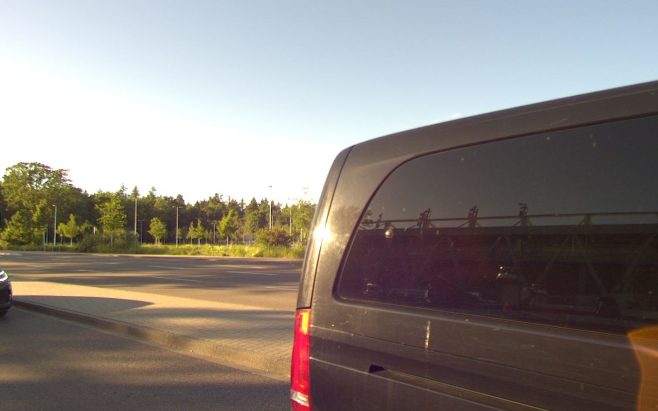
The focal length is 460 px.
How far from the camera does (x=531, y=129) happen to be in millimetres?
1340

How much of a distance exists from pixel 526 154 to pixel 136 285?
1463 cm

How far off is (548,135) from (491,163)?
162mm

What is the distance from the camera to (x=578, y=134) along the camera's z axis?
50.5 inches

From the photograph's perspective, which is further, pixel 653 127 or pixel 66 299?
pixel 66 299

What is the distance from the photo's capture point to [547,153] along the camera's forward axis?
4.16ft

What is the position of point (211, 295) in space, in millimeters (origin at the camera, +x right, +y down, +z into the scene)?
(-2990, 2220, 11312)

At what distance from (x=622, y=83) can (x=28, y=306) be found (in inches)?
409

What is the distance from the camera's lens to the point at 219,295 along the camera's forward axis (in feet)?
37.2

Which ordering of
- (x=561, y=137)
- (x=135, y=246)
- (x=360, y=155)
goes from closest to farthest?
(x=561, y=137)
(x=360, y=155)
(x=135, y=246)

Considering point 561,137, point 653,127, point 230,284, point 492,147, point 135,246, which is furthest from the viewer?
point 135,246

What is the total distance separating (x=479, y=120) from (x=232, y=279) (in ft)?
51.1

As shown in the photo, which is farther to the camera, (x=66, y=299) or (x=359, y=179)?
(x=66, y=299)

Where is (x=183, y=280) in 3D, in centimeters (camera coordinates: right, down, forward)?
(-516, 258, 1580)

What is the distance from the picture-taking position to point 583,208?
4.10ft

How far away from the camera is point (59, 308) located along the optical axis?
8268 mm

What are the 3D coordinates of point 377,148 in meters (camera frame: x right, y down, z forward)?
(0.16, -0.18, 1.58)

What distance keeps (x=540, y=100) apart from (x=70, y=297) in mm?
10878

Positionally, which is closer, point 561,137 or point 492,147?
point 561,137

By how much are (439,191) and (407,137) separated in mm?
216

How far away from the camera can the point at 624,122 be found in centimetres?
118

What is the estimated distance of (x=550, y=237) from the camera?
1266mm

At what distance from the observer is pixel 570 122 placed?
50.6 inches
